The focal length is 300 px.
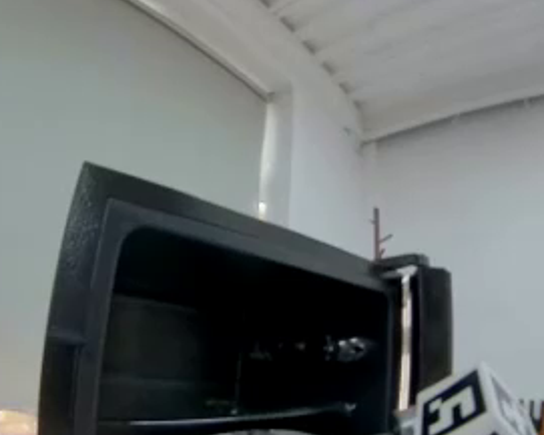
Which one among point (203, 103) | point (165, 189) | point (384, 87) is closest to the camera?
point (165, 189)

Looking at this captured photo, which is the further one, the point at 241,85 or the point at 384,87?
the point at 384,87

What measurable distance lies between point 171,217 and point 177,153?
4.490ft

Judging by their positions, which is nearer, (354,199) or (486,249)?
(486,249)

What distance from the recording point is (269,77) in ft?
6.800

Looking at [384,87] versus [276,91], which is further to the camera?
[384,87]

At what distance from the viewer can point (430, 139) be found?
2514 millimetres

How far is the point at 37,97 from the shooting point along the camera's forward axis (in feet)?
3.282

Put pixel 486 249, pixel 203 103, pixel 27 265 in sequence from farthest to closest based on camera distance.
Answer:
pixel 486 249 → pixel 203 103 → pixel 27 265

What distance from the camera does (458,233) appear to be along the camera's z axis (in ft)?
6.924

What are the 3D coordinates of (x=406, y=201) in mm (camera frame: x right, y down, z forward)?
(1096, -155, 2449)

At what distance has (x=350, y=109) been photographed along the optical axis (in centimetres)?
259.6

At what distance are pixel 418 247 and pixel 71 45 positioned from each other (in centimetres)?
249.7

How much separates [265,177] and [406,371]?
1.673 meters

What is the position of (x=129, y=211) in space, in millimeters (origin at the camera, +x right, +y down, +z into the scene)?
(-96, -7, 195)

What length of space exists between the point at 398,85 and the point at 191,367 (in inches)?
103.97

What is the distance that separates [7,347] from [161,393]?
31.00 inches

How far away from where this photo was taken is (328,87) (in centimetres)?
235.1

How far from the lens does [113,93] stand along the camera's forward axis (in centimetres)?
127.6

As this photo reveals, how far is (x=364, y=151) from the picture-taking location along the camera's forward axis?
2.850m

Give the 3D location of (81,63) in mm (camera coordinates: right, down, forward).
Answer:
(-820, -735, 1180)

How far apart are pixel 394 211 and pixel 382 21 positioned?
1.411 meters

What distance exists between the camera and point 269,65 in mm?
1984
